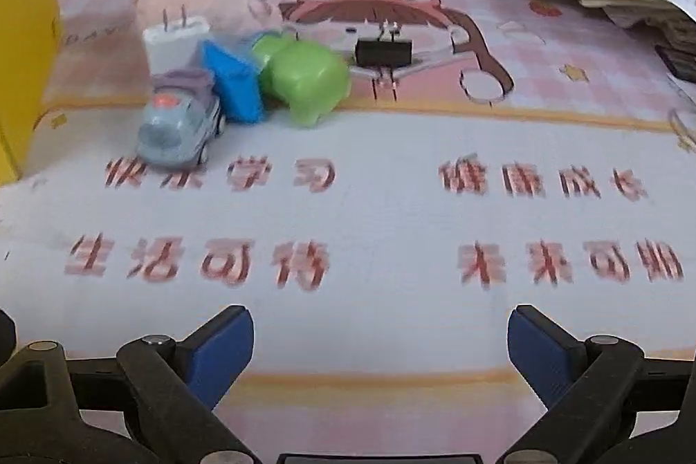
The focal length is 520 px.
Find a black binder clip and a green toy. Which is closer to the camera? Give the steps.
Black binder clip: at (383, 50), depth ≈ 37.0 cm
Green toy: at (306, 80), depth ≈ 30.1 cm
Depths: 30.1 < 37.0
Answer: green toy
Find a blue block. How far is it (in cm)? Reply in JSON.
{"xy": [233, 84], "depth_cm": 29.5}
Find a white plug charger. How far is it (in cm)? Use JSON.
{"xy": [174, 42], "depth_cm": 29.7}
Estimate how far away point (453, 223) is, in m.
0.27
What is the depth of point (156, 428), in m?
0.06
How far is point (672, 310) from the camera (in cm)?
23.6
